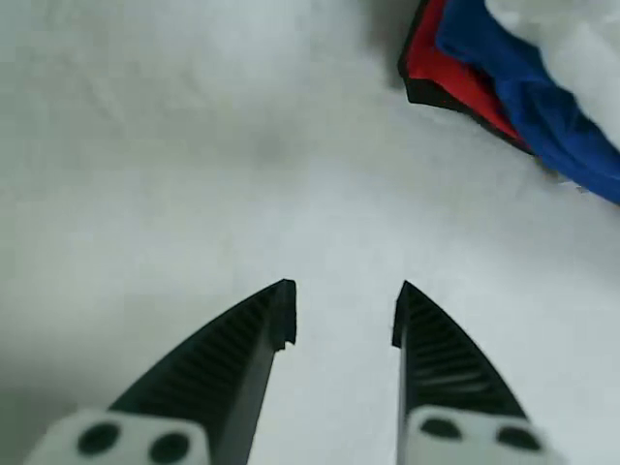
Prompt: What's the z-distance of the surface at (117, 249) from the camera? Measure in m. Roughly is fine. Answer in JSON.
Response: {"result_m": 0.18}

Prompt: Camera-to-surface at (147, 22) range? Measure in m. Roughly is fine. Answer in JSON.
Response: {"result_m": 0.17}

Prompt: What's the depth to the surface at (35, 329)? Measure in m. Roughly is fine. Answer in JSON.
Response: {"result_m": 0.18}

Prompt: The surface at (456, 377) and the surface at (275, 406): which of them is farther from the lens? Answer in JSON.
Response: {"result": "surface at (275, 406)"}

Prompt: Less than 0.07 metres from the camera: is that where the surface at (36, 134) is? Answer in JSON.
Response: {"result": false}

